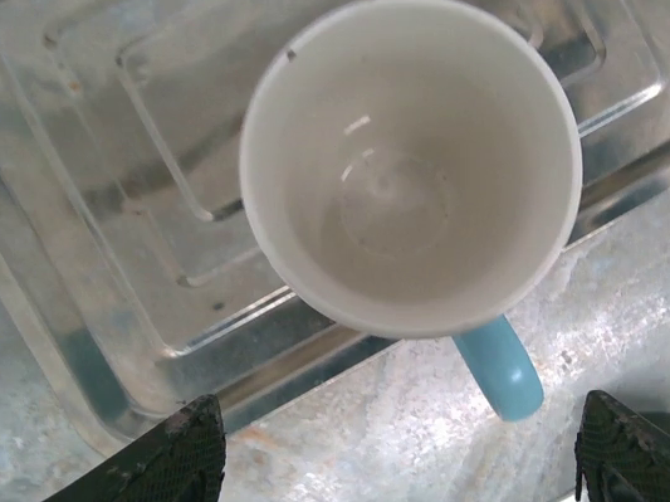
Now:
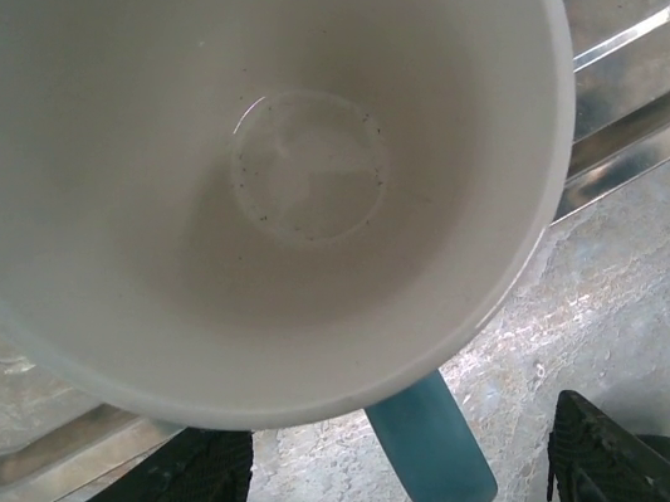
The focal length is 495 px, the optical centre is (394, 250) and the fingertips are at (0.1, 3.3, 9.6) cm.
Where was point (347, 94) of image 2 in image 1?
[423, 153]
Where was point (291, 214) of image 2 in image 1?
[380, 237]
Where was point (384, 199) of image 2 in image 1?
[447, 227]
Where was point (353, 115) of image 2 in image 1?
[426, 167]
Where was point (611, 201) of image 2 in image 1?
[618, 228]
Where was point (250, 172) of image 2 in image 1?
[352, 208]
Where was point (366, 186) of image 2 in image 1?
[435, 217]
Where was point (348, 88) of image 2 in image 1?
[425, 149]
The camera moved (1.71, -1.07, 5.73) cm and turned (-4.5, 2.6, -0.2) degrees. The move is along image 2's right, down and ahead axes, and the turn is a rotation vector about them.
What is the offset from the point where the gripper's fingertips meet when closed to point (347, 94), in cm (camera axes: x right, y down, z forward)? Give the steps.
Same point in image 1: (423, 153)
Lens distortion: small
With the camera's turn undone = (423, 153) rotated by (4.5, -2.6, 0.2) degrees = (401, 112)
Parallax in x = 401 - 347 = 54 px
Pixels from centre = 401 - 394 = 7 px
Depth = (focal length * move right - pixels from centre * move ahead) / parallax = (495 * 1.71 - 7 * 5.73) / 54 = (846.45 - 40.11) / 54 = 806.34 / 54 = 14.9 cm
Right of the camera = (x - centre x) * depth / focal length = (347 - 394) * 14.9 / 495 = -1.4 cm
Down from the camera = (y - centre y) * depth / focal length = (94 - 250) * 14.9 / 495 = -4.7 cm
Offset = (right, down, depth) - fingertips = (-1.4, -4.7, 14.9) - (0.1, 3.3, 9.6) = (-1.5, -8.0, 5.3) cm
Between the fingers? no
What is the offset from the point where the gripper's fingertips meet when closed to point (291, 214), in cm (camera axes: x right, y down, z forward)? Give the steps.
Same point in image 1: (380, 237)
Lens distortion: small
With the camera's turn undone = (380, 237) rotated by (4.5, -2.6, 0.2) degrees = (357, 198)
Parallax in x = 357 - 291 = 66 px
Pixels from centre = 357 - 394 = -37 px
Depth = (focal length * move right - pixels from centre * move ahead) / parallax = (495 * 1.71 - (-37) * 5.73) / 66 = (846.45 - (-212.01)) / 66 = 1058.46 / 66 = 16.0 cm
Right of the camera = (x - centre x) * depth / focal length = (291 - 394) * 16.0 / 495 = -3.3 cm
Down from the camera = (y - centre y) * depth / focal length = (214 - 250) * 16.0 / 495 = -1.2 cm
Offset = (right, down, depth) - fingertips = (-3.3, -1.2, 16.0) - (0.1, 3.3, 9.6) = (-3.4, -4.5, 6.4) cm
Between the fingers? no
